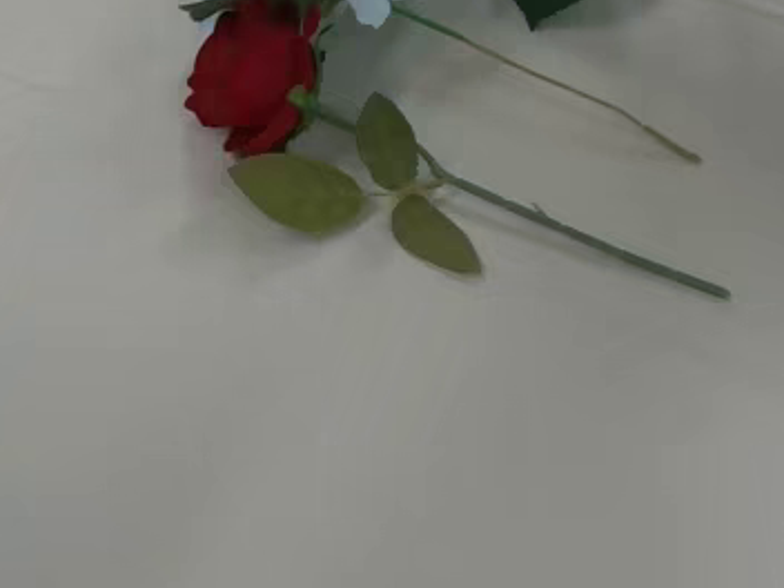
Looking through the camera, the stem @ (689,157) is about 52 cm away.
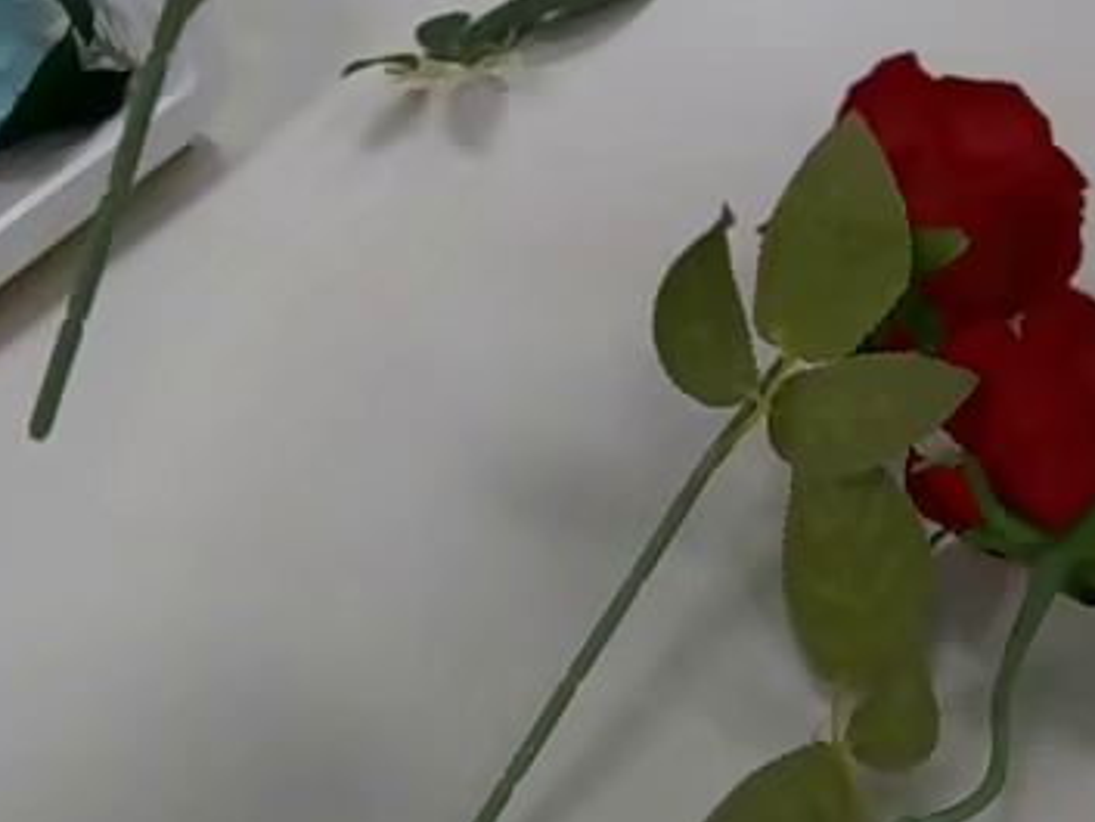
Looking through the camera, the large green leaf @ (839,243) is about 34 cm away.
